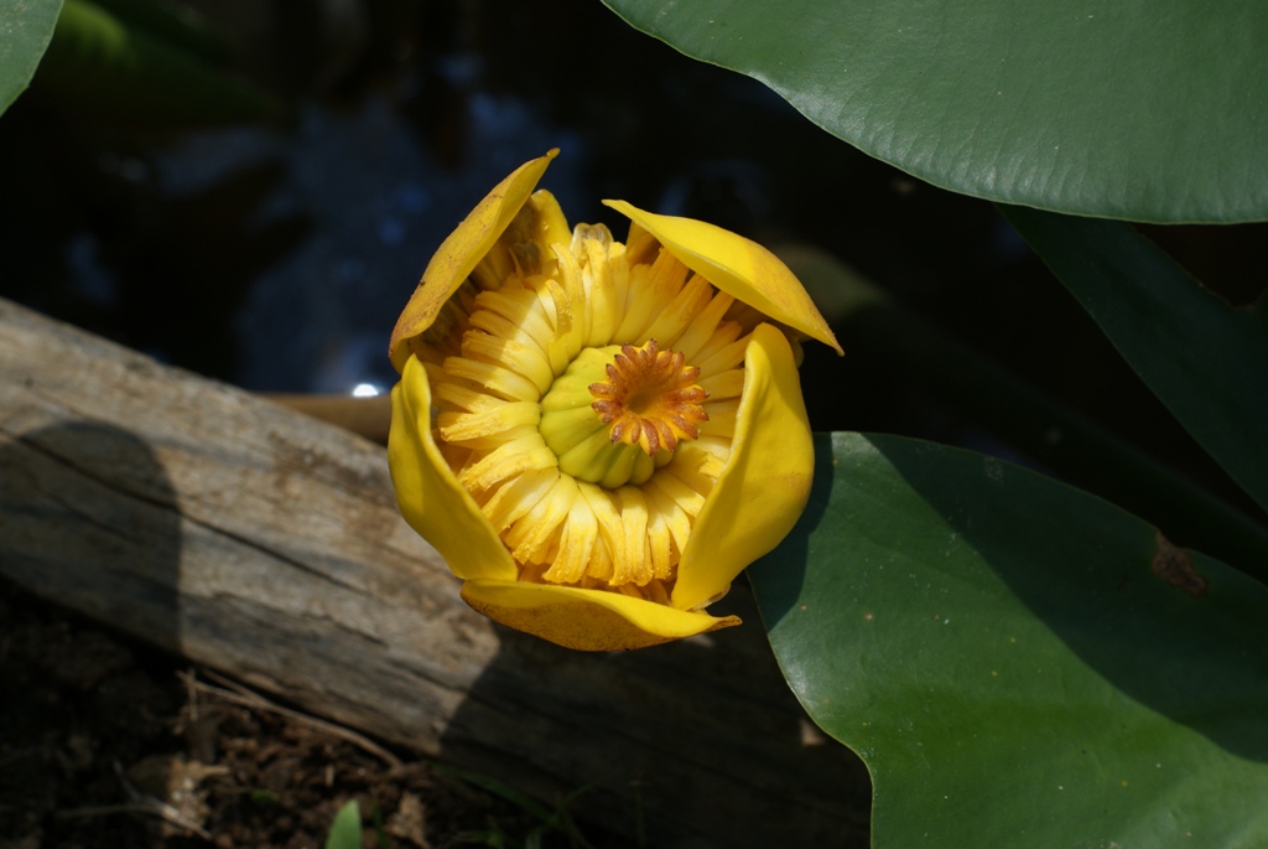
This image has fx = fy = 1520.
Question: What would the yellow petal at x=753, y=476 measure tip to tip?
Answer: 1.0 inches

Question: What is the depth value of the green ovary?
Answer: 6.0 inches

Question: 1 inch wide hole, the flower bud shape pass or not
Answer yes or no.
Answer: no

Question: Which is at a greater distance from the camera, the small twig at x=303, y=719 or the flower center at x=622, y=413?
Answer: the small twig

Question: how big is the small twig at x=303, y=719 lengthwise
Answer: 1.2 inches

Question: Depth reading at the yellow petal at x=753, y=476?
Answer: 5.5 inches

